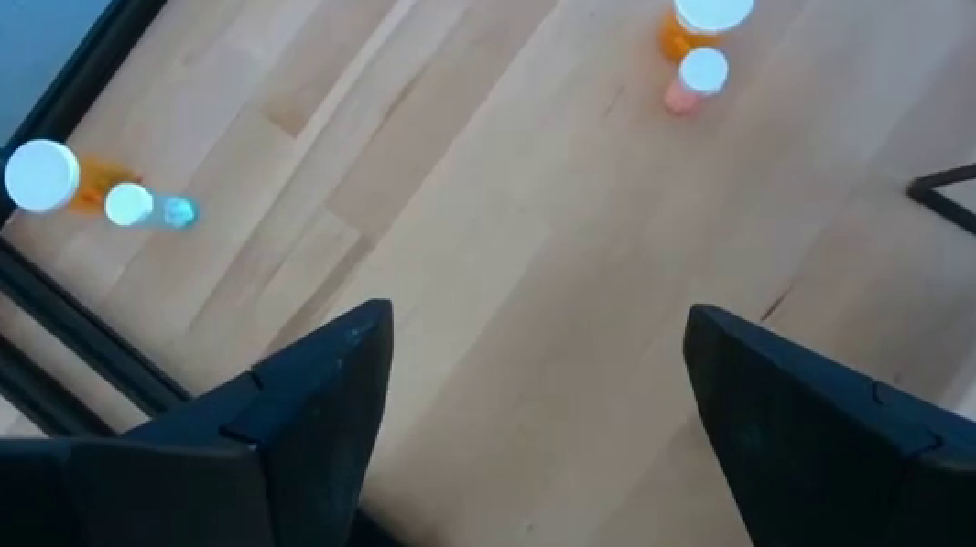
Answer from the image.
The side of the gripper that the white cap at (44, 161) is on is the left.
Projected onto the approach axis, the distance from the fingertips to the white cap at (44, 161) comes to 27.0 centimetres.
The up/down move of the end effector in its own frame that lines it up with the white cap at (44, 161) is 3.1 centimetres down.
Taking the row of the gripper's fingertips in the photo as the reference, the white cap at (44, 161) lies above it.
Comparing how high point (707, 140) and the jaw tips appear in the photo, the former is higher.
